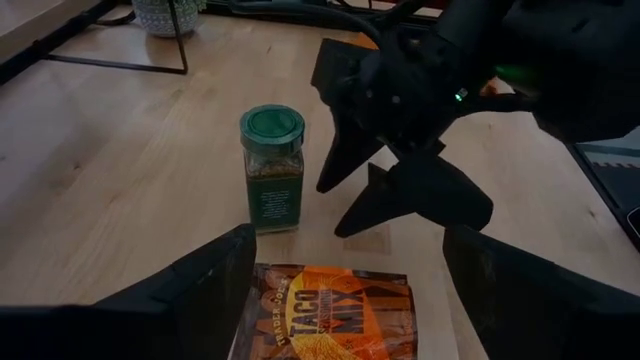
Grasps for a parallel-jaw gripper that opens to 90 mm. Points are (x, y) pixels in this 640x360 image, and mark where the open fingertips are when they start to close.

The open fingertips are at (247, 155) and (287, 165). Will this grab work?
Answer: No

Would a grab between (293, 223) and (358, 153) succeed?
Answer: No

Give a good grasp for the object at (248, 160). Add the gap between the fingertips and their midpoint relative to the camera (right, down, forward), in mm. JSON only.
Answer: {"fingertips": [[234, 186], [304, 126]], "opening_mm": 80, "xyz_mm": [-36, -21, 233]}

